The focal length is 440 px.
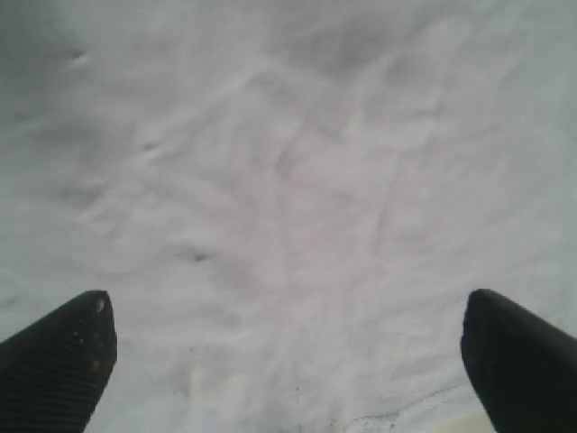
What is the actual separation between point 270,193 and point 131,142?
0.051 metres

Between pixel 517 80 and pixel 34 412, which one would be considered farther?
pixel 517 80

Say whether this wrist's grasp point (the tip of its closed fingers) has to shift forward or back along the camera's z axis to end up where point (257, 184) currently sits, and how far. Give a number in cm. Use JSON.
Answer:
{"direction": "forward", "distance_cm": 4.1}

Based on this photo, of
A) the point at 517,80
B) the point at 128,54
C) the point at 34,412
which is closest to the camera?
the point at 34,412

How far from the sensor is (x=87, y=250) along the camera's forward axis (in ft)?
0.516

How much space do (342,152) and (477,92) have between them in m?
0.054

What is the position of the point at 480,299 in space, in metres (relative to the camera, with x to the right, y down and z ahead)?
(0.048, 0.025, 0.112)

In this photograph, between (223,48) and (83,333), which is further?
(223,48)

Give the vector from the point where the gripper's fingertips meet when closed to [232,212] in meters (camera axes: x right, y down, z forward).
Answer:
(-0.022, -0.030, 0.042)

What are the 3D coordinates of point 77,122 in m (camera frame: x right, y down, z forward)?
(-0.066, -0.025, 0.143)

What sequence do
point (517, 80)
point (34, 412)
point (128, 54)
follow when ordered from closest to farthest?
point (34, 412), point (128, 54), point (517, 80)

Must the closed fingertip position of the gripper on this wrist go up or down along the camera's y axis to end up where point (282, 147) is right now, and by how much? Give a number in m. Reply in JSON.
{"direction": "up", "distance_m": 0.053}

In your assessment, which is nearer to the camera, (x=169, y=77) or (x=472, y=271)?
(x=169, y=77)

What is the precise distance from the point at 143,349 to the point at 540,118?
0.178m

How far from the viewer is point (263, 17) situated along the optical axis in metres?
0.142

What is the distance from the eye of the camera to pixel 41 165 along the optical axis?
0.145m

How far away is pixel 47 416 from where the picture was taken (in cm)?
8.9

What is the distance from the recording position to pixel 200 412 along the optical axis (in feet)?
0.625

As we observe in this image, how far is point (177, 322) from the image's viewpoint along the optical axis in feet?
0.569

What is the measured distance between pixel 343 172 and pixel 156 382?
113mm

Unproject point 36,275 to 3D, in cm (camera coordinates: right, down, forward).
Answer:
(-8.8, 2.6, 15.7)

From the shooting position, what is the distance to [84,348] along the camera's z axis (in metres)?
0.103

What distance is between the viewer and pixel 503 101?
0.551ft

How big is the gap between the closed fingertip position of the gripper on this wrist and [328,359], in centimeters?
8.3

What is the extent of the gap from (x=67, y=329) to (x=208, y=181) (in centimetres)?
7.3

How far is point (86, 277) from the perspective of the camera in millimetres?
161

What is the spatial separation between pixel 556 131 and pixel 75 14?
17.6 cm
